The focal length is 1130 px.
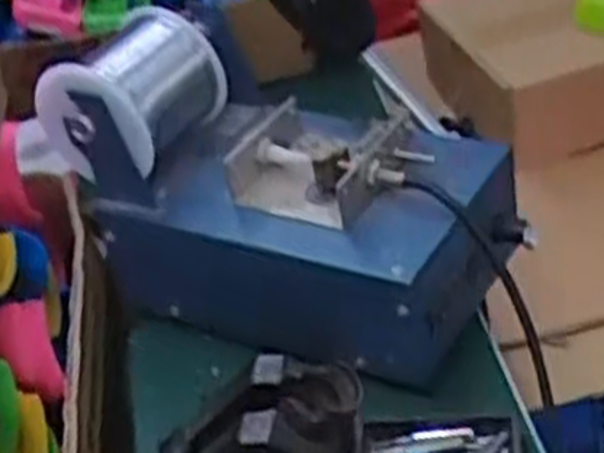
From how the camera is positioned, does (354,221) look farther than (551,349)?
No

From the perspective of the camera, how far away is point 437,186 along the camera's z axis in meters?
0.509

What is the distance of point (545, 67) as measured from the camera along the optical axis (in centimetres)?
95.5

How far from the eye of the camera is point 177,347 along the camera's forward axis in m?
0.580

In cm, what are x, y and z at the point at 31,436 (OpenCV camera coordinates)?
(-10.9, 8.5, 46.6)

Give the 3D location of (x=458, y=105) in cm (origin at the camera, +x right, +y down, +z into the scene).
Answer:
(14.7, -11.4, 105.6)

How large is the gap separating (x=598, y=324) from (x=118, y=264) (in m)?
0.367

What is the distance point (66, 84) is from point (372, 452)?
216 mm

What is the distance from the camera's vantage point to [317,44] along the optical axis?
0.579 metres

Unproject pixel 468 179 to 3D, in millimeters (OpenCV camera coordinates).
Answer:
(74, -21, 499)

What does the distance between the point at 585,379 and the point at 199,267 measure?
0.332 m

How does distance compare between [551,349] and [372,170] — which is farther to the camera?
[551,349]

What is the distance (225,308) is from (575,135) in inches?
20.27

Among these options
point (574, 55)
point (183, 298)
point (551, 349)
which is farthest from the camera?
point (574, 55)

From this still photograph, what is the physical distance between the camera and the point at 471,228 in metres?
0.504

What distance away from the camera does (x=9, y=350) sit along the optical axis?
0.475 meters

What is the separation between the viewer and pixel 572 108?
935mm

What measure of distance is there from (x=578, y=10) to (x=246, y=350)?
1.761 ft

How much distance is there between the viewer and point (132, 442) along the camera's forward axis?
21.13 inches

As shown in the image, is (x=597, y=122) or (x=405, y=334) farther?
(x=597, y=122)

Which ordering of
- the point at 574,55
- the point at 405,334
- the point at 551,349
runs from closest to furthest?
the point at 405,334 → the point at 551,349 → the point at 574,55

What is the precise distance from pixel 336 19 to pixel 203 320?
0.163 metres

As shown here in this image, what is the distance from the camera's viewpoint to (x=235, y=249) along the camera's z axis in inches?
20.50
